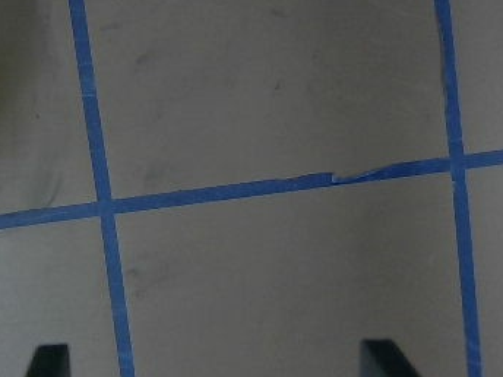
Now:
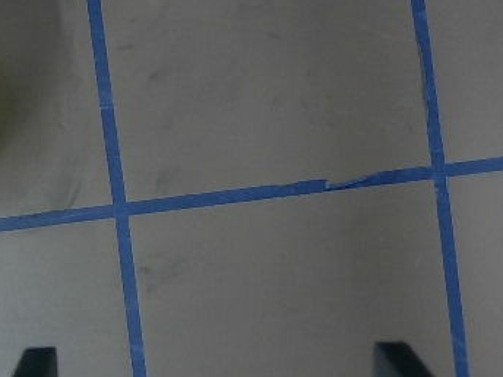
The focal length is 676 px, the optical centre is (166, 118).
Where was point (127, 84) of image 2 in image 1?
[112, 68]
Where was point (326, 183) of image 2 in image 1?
[333, 176]
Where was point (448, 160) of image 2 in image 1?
[467, 150]
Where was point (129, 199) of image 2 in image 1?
[115, 196]
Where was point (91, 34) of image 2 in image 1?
[70, 11]
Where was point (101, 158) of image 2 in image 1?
[84, 151]
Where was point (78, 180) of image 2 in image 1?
[58, 175]
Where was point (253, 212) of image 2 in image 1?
[252, 209]
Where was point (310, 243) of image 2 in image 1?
[315, 241]
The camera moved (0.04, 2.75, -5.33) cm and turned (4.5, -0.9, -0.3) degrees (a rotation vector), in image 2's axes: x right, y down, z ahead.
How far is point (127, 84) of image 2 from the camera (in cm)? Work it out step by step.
Match in image 1: (112, 68)
Lens distortion: small
Corrected for the turn = (112, 68) rotated by (-4.5, 0.9, 0.3) degrees = (123, 121)
Disparity in y = 121 − 84 = 37 px
Pixels from centre = 121 − 118 = 3 px
Depth = (focal length × move down − pixels from centre × move ahead) / disparity = (676 × 2.75 − 3 × (-5.33)) / 37 = (1859 − (-15.99)) / 37 = 1874.99 / 37 = 50.7 cm
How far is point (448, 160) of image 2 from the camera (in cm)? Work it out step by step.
Match in image 1: (467, 150)
Lens distortion: small
Corrected for the turn = (467, 150) rotated by (-4.5, 0.9, 0.3) degrees = (482, 206)
Disparity in y = 206 − 160 = 46 px
Pixels from centre = 206 − 118 = 88 px
Depth = (focal length × move down − pixels from centre × move ahead) / disparity = (676 × 2.75 − 88 × (-5.33)) / 46 = (1859 − (-469.04)) / 46 = 2328.04 / 46 = 50.6 cm
